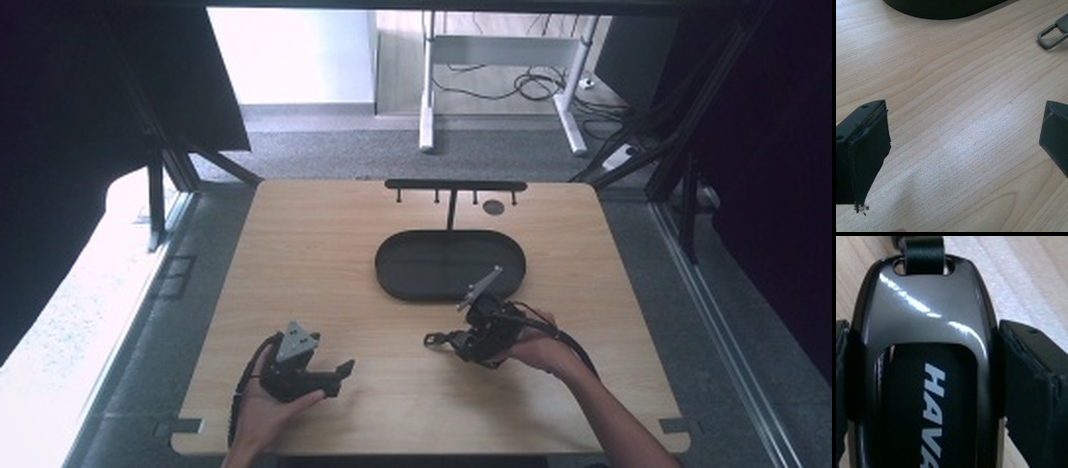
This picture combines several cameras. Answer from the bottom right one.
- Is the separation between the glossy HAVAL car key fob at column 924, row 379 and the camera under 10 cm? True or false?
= true
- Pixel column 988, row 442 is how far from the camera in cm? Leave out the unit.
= 8.4
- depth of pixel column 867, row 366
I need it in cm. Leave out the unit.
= 7.9
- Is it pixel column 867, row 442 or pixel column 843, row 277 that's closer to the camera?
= pixel column 867, row 442
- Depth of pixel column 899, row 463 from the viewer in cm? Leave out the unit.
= 8.3
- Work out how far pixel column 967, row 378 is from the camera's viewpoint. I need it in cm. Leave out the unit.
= 8.1
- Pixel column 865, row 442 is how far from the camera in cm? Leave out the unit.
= 8.1
